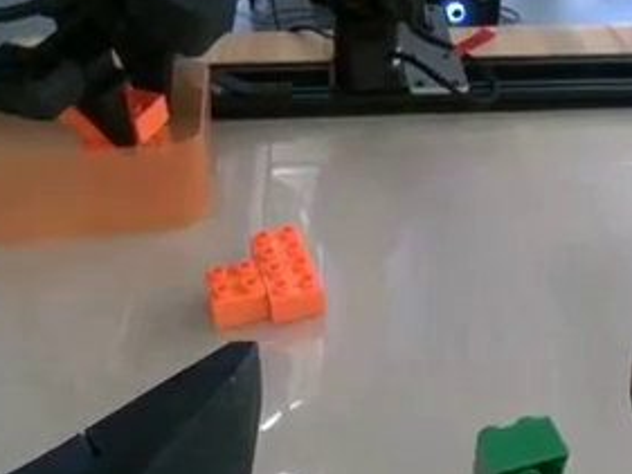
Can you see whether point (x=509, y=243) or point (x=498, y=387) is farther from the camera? point (x=509, y=243)
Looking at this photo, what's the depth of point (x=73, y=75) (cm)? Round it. 41
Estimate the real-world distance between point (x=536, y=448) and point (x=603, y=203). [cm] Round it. 28
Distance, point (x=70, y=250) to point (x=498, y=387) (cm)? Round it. 29
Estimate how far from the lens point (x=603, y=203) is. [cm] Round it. 50
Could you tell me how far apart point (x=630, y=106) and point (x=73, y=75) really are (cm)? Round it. 44
